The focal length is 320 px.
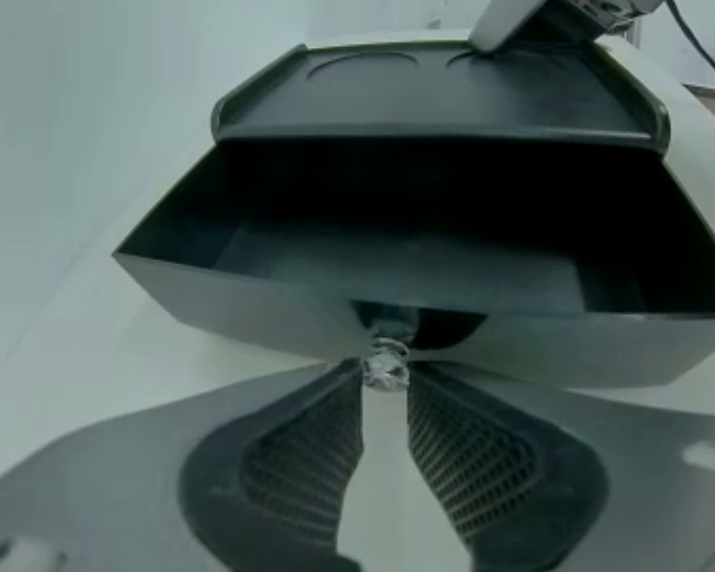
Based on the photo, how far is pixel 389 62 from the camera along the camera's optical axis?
172 mm

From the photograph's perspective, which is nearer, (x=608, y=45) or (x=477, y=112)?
(x=477, y=112)

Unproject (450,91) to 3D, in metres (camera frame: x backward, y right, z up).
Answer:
(-0.138, 0.048, 0.098)

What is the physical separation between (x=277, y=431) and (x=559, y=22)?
0.278 m

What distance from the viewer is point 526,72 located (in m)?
0.142

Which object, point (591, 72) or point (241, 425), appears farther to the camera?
point (591, 72)

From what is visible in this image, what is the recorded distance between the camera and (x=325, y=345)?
138 mm

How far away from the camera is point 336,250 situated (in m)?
0.172

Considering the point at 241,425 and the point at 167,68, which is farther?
the point at 167,68

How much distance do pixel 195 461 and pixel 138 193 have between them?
285 mm

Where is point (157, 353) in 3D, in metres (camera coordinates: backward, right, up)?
(-0.156, -0.104, -0.039)

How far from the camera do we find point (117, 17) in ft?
0.582

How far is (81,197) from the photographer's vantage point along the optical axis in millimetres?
207

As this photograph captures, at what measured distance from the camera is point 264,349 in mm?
148

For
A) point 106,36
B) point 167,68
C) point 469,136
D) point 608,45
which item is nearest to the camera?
point 469,136

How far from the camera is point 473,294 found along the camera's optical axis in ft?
0.483

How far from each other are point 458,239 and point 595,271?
74 millimetres

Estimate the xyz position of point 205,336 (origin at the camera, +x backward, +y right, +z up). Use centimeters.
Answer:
(-15.8, -7.7, -2.8)

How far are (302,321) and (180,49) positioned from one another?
32.9 centimetres

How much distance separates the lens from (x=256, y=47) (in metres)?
0.360

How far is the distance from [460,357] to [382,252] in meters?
0.069

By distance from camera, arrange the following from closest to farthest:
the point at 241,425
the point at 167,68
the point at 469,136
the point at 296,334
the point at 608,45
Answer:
1. the point at 241,425
2. the point at 469,136
3. the point at 296,334
4. the point at 167,68
5. the point at 608,45

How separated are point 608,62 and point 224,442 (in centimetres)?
24.1
